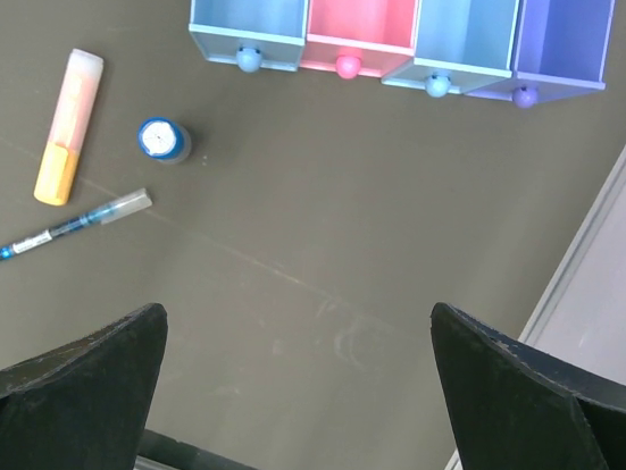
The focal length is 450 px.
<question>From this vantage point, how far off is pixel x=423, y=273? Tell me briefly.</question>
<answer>I'd estimate 41 centimeters.</answer>
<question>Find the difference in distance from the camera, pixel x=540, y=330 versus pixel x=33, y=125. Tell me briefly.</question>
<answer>It's 10 centimeters farther away.</answer>
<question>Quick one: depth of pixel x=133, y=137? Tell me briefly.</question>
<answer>Around 36 centimeters.</answer>
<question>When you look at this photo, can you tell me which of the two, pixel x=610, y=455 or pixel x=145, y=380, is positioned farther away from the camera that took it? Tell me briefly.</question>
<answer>Farther: pixel x=145, y=380</answer>
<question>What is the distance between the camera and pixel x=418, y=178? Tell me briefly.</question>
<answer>About 40 centimeters from the camera.</answer>
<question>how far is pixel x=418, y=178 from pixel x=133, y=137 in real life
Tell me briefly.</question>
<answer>I get 24 centimeters.</answer>
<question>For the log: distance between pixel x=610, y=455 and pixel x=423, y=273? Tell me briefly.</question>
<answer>35 centimeters</answer>
